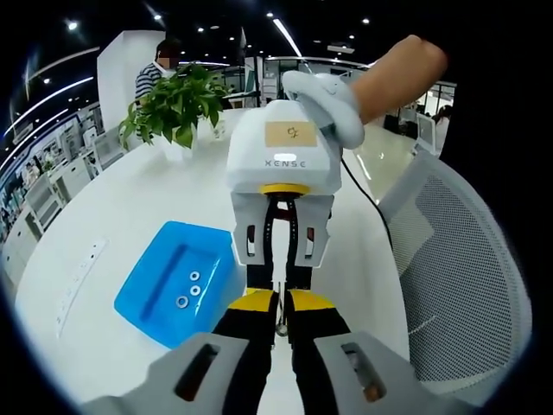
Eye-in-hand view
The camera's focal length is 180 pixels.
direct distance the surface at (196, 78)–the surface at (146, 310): 62.9 cm
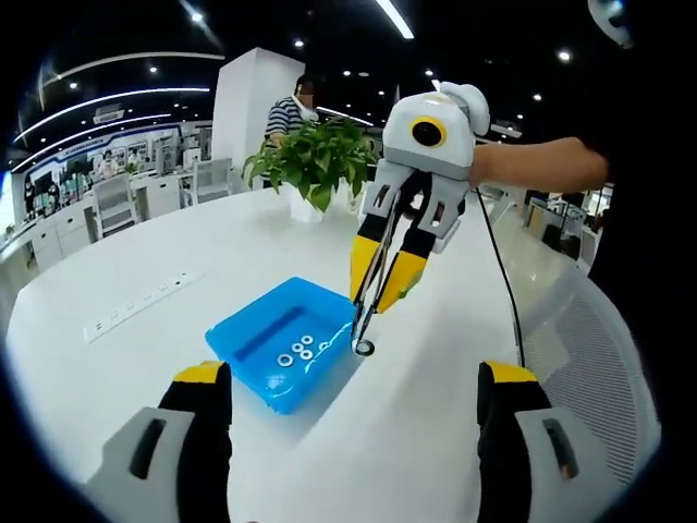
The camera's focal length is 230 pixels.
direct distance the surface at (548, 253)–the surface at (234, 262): 520.7 cm
